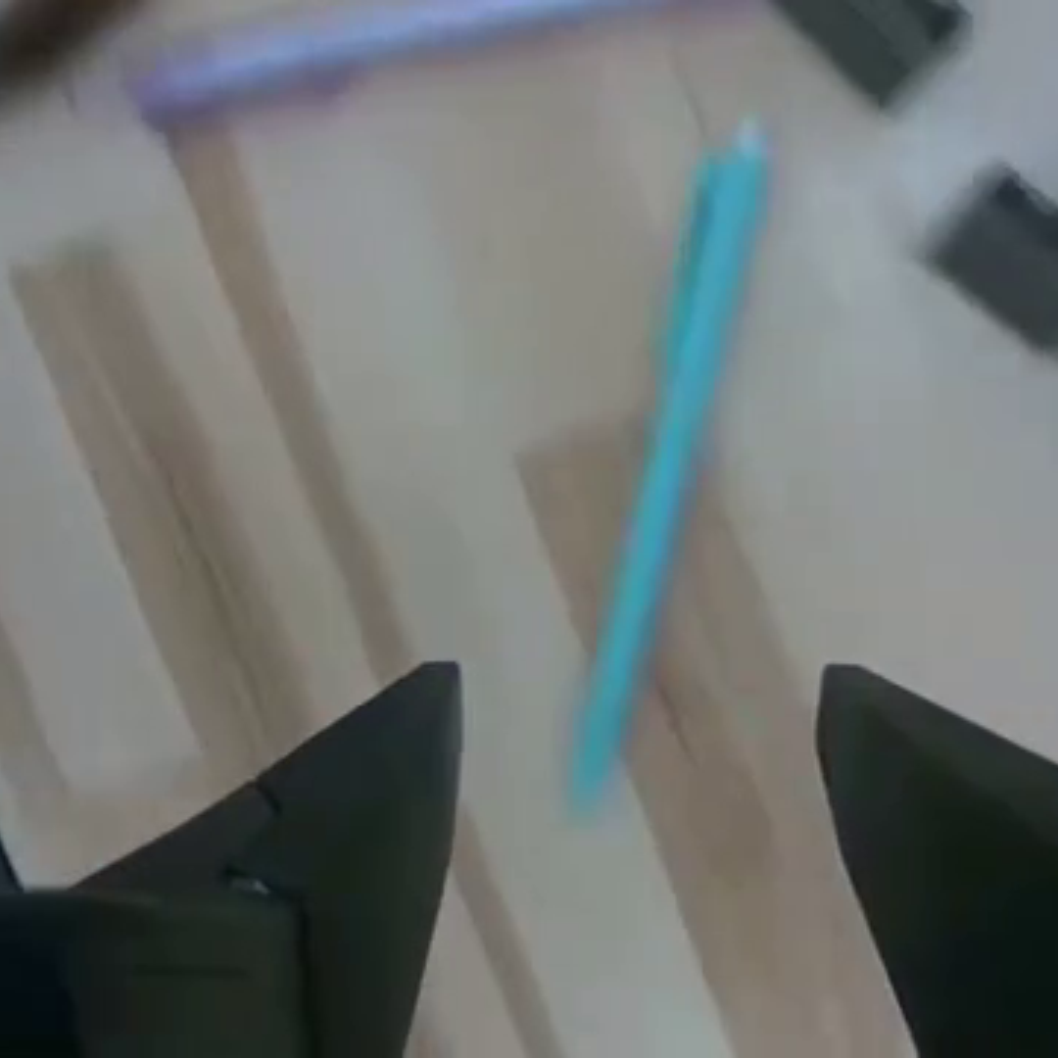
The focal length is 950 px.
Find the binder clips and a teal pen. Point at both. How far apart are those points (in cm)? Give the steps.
Binder clips: at (1027, 248), depth ~ 17.9 cm
Teal pen: at (665, 442), depth ~ 19.0 cm
Difference in the image plane ~ 7.6 cm
Depth difference = 19.0 - 17.9 = 1.1 cm
Total distance = sqrt(difference in the image plane**2 + depth difference**2) = sqrt(7.6**2 + 1.1**2) = 7.7 cm
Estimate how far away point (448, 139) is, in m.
0.190
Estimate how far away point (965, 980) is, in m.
0.076
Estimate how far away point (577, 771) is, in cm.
20.2
